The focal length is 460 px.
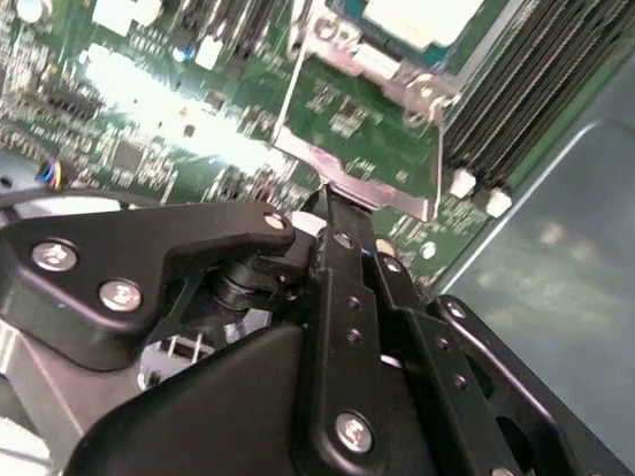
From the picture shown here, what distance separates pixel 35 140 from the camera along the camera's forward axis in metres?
0.19

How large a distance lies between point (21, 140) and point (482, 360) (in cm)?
19.6

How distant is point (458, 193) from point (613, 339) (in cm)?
7.9

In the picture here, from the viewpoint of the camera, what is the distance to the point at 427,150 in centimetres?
20.3

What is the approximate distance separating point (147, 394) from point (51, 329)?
0.02 metres

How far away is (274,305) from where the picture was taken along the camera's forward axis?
0.11m

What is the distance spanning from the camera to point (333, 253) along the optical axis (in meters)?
0.11

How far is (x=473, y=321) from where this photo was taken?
0.388 ft

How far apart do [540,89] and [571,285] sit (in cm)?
8.2

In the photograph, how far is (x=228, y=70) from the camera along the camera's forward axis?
16.2 cm

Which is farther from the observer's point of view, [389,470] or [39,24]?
[39,24]

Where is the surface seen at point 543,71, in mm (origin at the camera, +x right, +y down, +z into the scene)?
(93, -68, 188)

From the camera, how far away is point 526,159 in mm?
206

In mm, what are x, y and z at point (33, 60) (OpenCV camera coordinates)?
(-110, -69, 173)

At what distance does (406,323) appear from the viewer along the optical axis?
0.325ft

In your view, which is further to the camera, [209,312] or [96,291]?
[209,312]

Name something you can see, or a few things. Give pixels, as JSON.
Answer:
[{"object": "cpu cover", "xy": [379, 193]}]

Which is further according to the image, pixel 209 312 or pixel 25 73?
pixel 25 73
